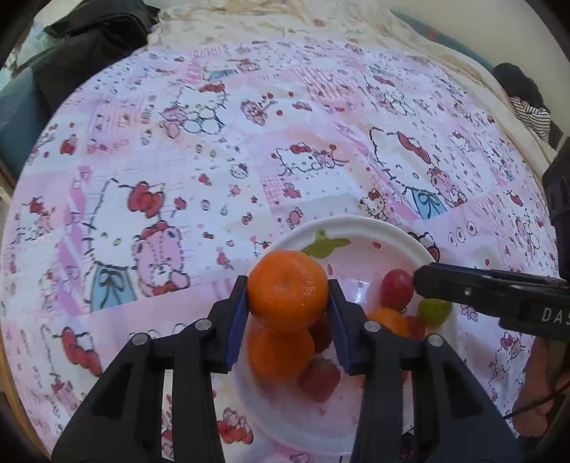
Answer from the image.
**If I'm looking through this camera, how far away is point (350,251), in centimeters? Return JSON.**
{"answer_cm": 18.6}

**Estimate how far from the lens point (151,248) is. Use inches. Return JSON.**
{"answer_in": 5.9}

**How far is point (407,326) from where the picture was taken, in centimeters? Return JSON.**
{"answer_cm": 13.7}

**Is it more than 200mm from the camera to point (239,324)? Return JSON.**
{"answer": false}

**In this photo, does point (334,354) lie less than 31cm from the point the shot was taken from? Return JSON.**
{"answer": true}

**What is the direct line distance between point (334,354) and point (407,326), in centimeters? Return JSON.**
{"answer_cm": 6.1}

